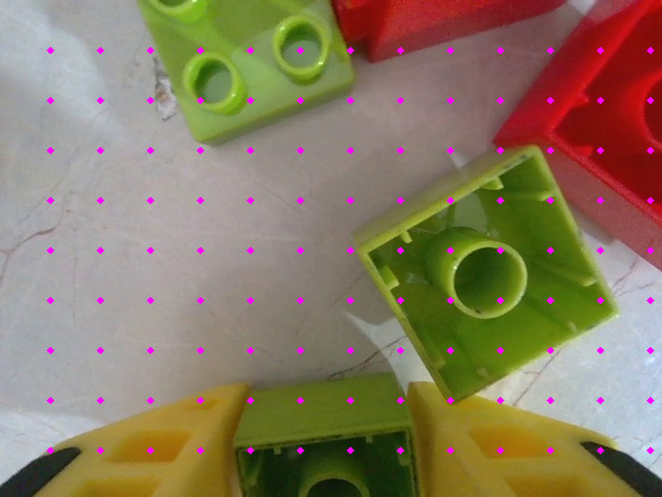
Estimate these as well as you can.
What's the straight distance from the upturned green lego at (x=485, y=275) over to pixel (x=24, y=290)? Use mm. That's roughly 97mm.
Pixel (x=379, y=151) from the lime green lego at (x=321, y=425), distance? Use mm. Estimated: 54mm.
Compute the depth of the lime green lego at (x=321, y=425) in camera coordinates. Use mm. 72mm.
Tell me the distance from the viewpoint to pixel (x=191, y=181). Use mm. It's about 84mm away.
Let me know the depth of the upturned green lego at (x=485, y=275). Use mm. It's about 78mm away.
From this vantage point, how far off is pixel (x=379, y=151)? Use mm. It's roughly 83mm from the lens.
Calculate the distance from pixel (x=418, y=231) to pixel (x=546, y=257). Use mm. They're about 24mm apart.
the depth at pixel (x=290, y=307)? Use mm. 89mm or so.
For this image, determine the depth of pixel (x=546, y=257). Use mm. Around 76mm.
